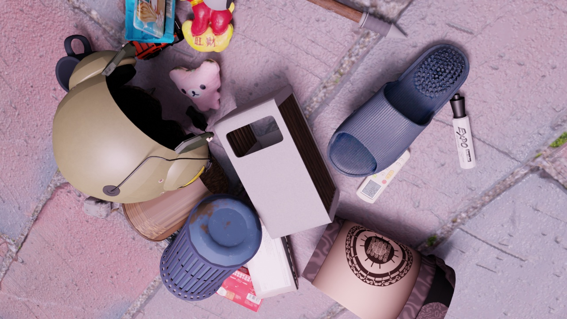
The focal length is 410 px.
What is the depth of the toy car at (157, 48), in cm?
72.4
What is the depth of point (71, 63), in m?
0.73
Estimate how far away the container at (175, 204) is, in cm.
79.4
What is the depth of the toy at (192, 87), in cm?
73.7
